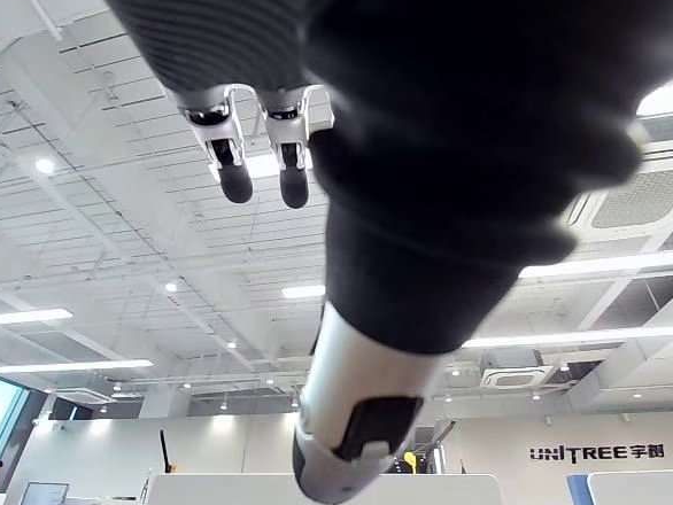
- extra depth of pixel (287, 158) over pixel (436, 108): 91 mm
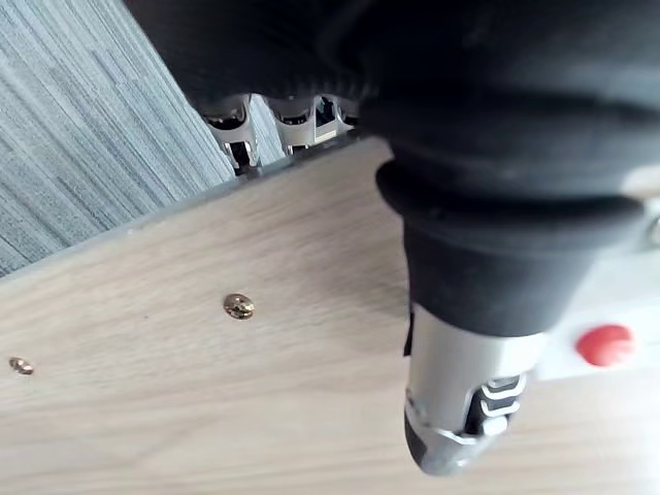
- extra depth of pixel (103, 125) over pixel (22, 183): 230 mm
